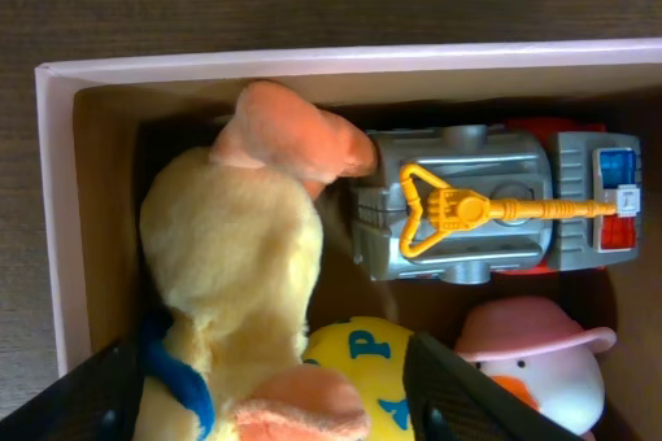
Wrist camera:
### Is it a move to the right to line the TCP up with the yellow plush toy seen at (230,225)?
no

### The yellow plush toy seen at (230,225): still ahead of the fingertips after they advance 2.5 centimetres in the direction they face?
yes

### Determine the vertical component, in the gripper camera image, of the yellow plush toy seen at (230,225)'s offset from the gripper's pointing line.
up: 1.5 centimetres

